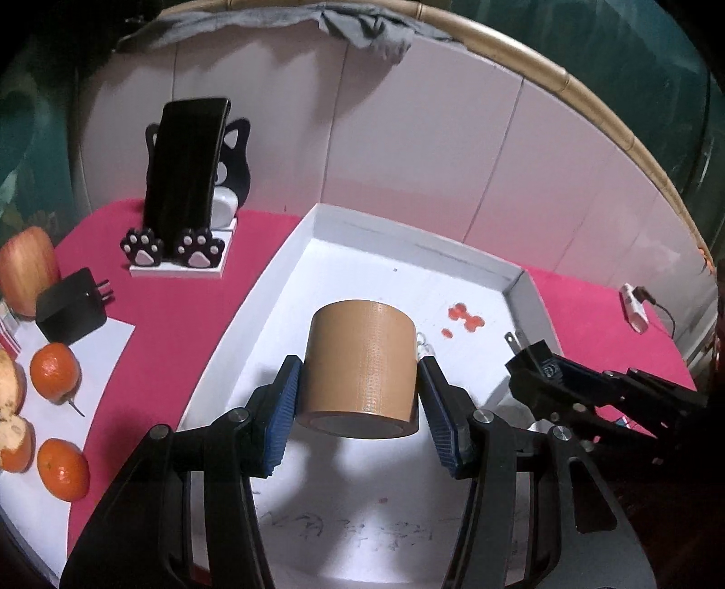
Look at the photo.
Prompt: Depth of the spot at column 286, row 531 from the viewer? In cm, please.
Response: Roughly 11.0 centimetres from the viewpoint.

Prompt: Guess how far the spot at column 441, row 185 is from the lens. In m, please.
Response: The depth is 0.308 metres.

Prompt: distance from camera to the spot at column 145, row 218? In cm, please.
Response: 20.1 centimetres.

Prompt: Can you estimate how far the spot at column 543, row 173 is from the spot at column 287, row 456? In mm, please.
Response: ~412 millimetres

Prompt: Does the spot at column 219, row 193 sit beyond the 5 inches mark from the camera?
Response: Yes

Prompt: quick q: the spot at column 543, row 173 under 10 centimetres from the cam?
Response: No

